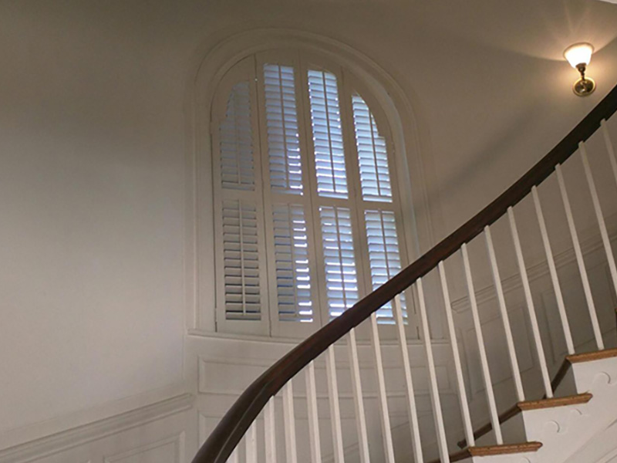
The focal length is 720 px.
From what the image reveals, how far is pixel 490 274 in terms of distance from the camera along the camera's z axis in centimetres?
437

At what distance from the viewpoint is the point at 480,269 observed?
4371 millimetres

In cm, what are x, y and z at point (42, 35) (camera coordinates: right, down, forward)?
(-145, -107, 392)

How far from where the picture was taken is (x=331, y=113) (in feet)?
15.4

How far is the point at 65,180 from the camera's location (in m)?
3.69

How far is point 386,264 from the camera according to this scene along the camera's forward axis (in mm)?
4392

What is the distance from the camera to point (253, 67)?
4588mm

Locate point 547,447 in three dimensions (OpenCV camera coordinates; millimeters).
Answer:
(882, 797, 2641)

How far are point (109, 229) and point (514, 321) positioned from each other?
239 cm

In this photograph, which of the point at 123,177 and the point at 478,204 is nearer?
the point at 123,177

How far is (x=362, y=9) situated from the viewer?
5022 mm

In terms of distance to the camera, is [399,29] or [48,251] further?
[399,29]

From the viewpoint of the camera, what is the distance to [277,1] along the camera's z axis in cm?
480

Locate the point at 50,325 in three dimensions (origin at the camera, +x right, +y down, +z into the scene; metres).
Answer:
(-1.22, 0.44, 3.40)

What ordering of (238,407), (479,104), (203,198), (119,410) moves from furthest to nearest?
(479,104) → (203,198) → (119,410) → (238,407)

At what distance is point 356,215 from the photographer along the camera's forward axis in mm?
4448

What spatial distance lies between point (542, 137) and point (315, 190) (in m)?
1.58

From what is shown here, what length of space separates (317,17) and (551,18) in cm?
165

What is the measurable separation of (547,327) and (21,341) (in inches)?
113

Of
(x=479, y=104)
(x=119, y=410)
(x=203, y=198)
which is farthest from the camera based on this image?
(x=479, y=104)

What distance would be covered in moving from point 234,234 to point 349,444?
1320mm

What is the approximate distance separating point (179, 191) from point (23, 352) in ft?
3.91

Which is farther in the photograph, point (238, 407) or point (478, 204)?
point (478, 204)
